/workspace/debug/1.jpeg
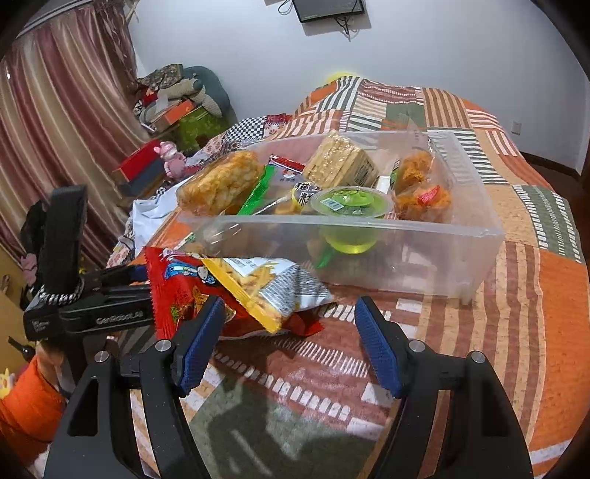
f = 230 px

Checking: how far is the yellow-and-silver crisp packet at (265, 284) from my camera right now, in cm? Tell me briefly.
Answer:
Close to 13.0 cm.
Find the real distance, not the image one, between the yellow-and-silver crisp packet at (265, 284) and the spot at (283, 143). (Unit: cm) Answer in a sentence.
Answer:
It comes to 20.8 cm.
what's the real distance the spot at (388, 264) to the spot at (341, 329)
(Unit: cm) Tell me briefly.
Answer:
Somewhere around 5.6 cm.
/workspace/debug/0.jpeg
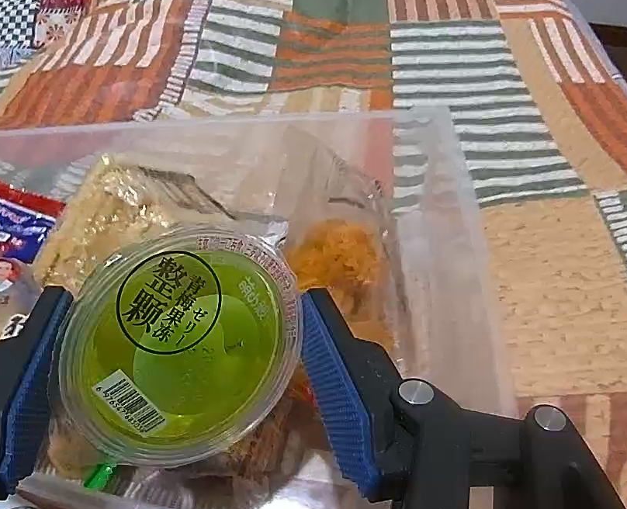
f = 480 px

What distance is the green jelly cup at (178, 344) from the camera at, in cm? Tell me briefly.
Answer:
10.9 cm, roughly.
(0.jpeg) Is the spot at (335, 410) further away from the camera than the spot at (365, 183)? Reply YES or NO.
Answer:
NO
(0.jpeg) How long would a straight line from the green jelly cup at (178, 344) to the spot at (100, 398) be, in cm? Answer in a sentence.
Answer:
My estimate is 2.2 cm.
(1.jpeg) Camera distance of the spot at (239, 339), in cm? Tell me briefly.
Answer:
Approximately 16.2 cm.
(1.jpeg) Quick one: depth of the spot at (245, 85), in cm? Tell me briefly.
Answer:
139.7 cm, roughly.
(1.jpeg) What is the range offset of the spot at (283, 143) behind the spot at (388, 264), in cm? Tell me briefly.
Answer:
About 13.0 cm.
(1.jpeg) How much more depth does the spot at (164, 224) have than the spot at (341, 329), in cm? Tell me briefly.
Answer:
Close to 26.2 cm.
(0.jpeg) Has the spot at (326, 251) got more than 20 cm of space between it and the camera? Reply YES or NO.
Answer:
NO
